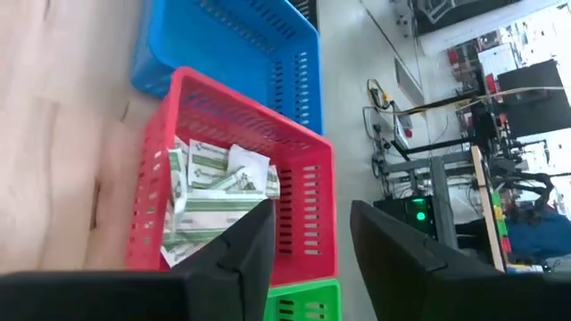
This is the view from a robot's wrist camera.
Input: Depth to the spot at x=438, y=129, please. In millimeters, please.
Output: 3715 millimeters
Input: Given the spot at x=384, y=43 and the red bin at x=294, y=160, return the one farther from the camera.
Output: The spot at x=384, y=43
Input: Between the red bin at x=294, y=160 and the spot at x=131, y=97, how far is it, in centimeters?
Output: 13.7 centimeters
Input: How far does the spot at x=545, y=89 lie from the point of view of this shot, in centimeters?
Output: 241.7 centimeters
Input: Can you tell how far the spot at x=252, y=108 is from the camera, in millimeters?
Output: 182 millimeters
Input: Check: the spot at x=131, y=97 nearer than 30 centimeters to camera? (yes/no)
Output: Yes
